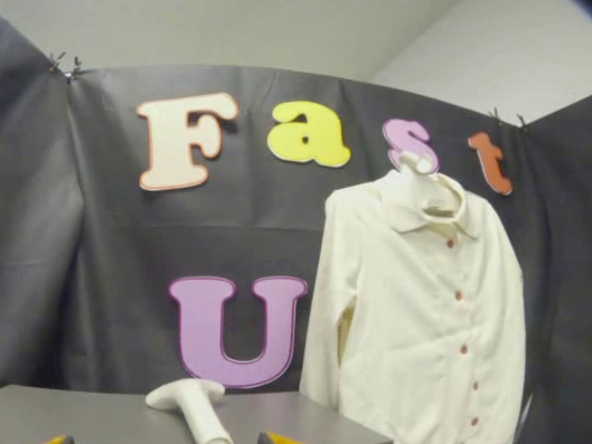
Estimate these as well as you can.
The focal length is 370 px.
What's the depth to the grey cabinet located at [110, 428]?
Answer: I'd say 29.9 centimeters.
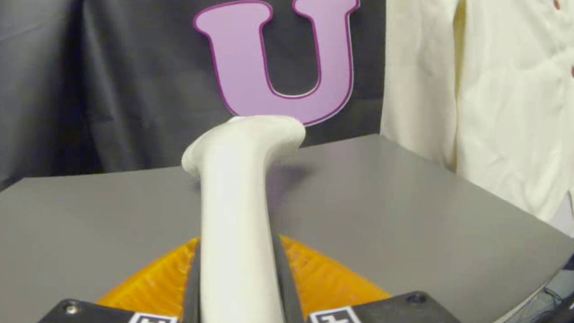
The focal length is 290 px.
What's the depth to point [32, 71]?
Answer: I'd say 30.4 centimeters.
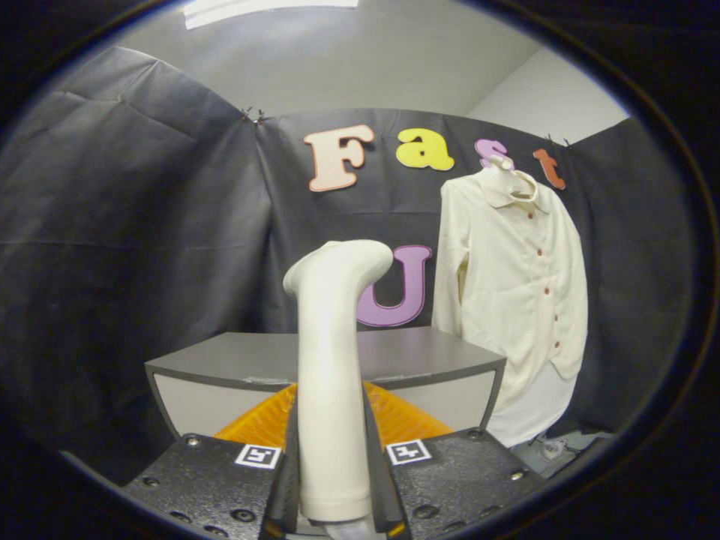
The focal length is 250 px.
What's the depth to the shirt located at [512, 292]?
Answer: I'd say 43.2 centimeters.
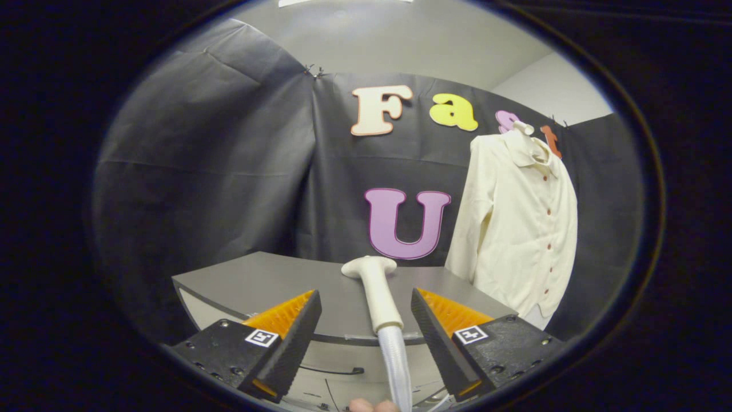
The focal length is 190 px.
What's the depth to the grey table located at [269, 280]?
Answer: I'd say 27.3 centimeters.
